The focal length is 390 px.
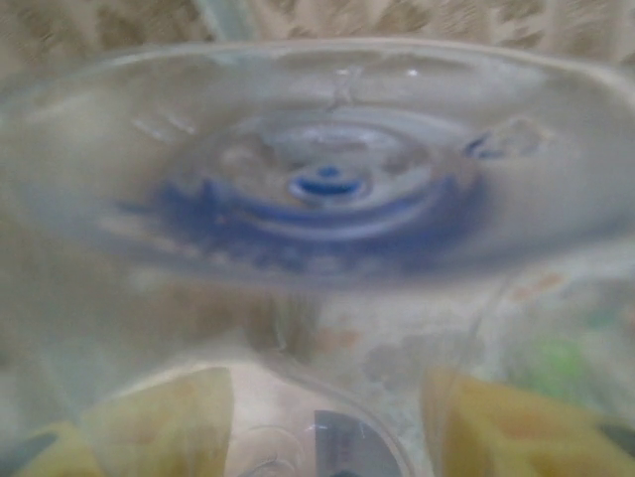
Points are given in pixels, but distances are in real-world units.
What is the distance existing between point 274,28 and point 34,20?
0.31 metres

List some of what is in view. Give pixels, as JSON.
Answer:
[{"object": "clear bottle", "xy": [327, 189]}]

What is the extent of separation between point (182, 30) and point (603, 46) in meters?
0.52

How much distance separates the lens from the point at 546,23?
46.9 cm

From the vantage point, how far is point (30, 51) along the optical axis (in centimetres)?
29.4

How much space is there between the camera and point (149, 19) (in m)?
0.41

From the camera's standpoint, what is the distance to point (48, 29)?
30.8 cm

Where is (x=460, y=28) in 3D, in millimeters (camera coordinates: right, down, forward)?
(180, -270, 492)

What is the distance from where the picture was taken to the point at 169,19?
0.44m

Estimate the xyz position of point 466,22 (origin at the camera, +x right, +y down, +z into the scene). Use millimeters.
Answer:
(185, -275, 486)

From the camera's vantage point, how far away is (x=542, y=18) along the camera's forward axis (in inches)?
18.35

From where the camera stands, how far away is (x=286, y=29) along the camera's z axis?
0.53m

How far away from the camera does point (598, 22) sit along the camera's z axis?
459mm
